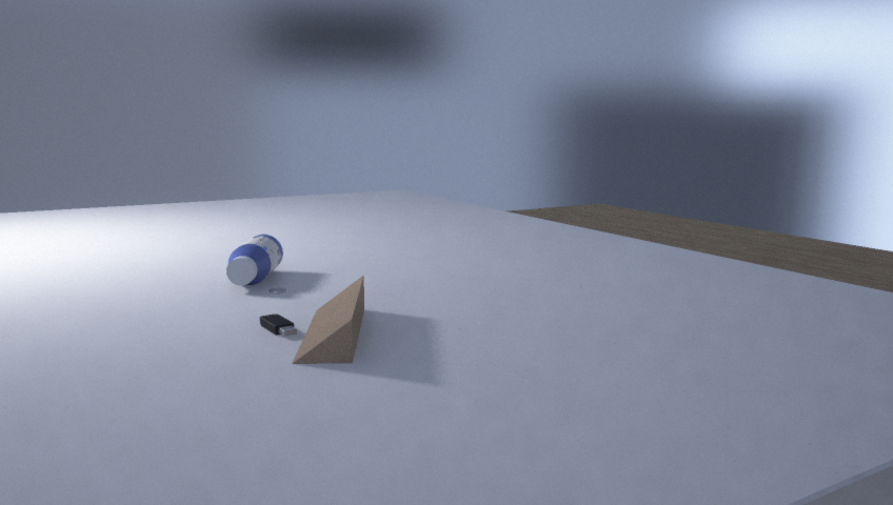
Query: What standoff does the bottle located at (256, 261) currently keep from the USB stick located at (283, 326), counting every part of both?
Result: 11.9 cm
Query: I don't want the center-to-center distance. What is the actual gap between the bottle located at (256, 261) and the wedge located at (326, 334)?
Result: 10.6 cm
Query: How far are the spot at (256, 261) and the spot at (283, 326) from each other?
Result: 17.6 cm
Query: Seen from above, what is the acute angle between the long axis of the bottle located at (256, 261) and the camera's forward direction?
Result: 0 degrees
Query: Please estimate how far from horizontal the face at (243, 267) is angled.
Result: 89 degrees
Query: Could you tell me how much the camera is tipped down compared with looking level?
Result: 11 degrees
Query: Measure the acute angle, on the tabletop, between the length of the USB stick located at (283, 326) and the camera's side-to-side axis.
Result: 54 degrees
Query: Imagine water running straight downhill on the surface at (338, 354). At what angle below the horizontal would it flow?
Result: 90 degrees
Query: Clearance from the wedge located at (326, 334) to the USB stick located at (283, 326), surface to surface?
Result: 0.7 cm
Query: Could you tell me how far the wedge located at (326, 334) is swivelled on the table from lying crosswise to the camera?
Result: 87 degrees
